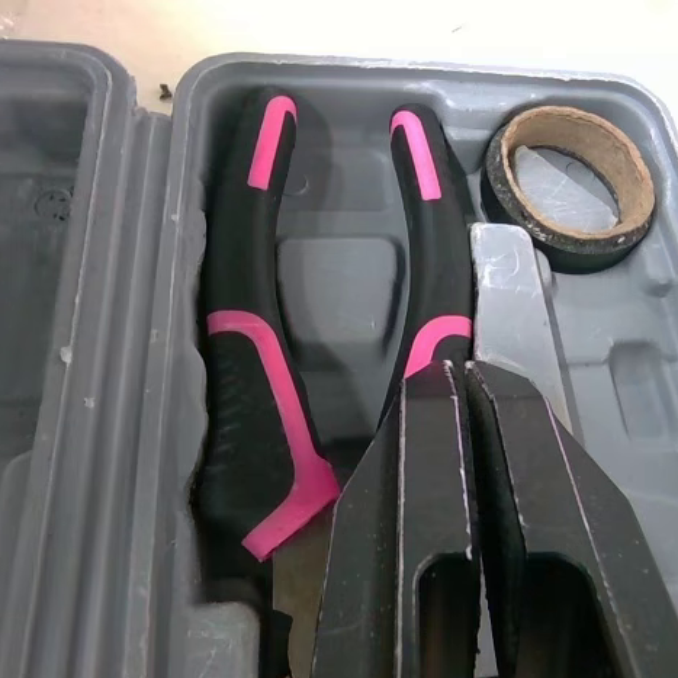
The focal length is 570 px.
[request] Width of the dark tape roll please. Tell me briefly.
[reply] The estimated width of the dark tape roll is 0.041 meters.
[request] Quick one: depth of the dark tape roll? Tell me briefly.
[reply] Looking through the camera, the dark tape roll is about 0.139 meters away.
